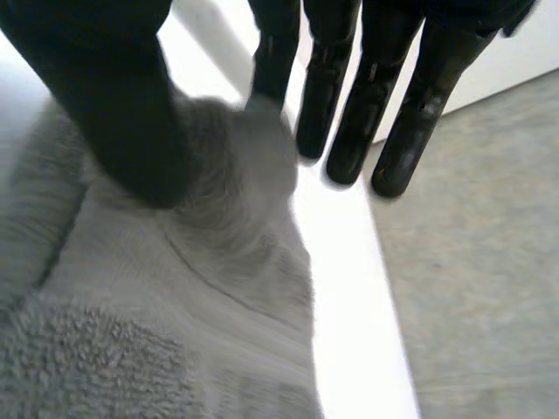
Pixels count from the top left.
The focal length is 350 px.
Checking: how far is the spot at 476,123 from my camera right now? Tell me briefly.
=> The estimated depth of the spot at 476,123 from the camera is 0.779 meters.
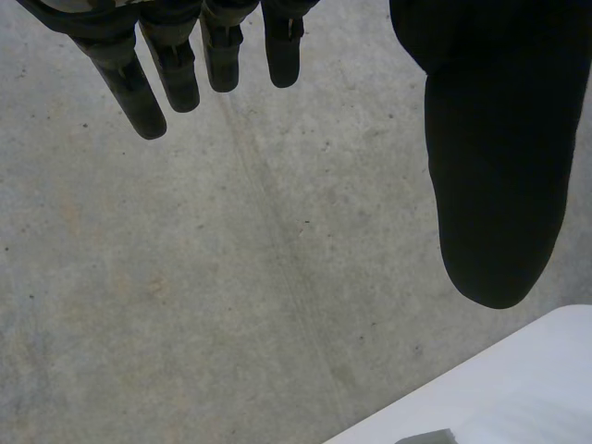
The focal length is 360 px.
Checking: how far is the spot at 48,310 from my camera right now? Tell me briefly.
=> The estimated depth of the spot at 48,310 from the camera is 0.630 meters.
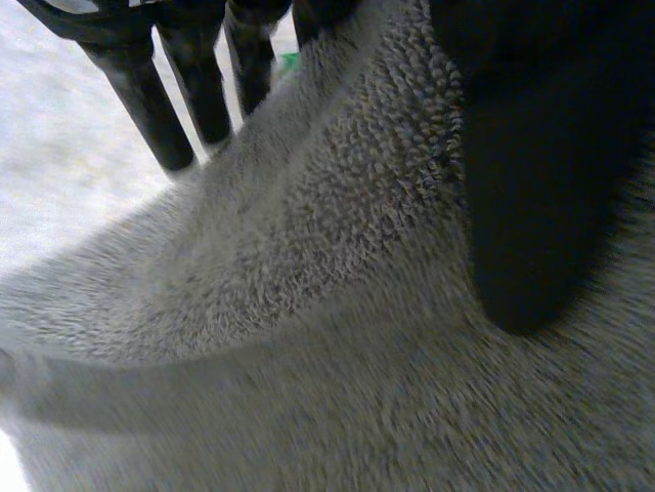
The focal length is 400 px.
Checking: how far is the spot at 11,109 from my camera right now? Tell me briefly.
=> The estimated depth of the spot at 11,109 from the camera is 0.552 meters.
